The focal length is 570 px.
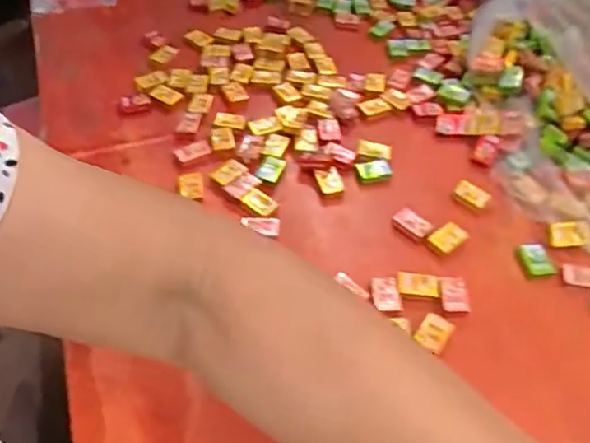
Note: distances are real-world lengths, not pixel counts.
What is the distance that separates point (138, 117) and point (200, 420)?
25.6 cm

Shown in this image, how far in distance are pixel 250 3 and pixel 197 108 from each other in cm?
17.1

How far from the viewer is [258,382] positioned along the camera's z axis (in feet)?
0.744

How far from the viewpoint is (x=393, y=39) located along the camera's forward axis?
0.554 meters

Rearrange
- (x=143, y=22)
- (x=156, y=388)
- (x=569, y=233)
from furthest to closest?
(x=143, y=22) > (x=569, y=233) > (x=156, y=388)

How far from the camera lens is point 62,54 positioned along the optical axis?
0.525 m

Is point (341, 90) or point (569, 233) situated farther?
point (341, 90)

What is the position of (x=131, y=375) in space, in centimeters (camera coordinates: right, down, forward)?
(-9.5, 9.0, 33.4)

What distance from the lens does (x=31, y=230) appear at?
19.1cm

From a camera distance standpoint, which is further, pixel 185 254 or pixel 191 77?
pixel 191 77

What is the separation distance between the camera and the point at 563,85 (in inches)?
18.13

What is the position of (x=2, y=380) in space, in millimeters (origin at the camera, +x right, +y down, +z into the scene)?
(-196, 107, 386)

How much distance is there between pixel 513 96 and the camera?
0.476m

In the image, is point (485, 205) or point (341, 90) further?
point (341, 90)

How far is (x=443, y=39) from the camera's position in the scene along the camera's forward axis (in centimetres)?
54.5

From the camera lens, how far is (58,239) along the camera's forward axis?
0.193 m

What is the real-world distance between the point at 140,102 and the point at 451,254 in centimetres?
27.8

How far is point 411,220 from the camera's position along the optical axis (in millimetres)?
403

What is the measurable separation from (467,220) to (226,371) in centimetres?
24.6

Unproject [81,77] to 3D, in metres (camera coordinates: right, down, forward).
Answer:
(-0.185, -0.124, 0.503)

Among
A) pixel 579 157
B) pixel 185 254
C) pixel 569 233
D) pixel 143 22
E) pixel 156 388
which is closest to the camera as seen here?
pixel 185 254

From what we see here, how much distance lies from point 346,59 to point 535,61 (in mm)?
191

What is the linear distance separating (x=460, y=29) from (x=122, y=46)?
1.056 feet
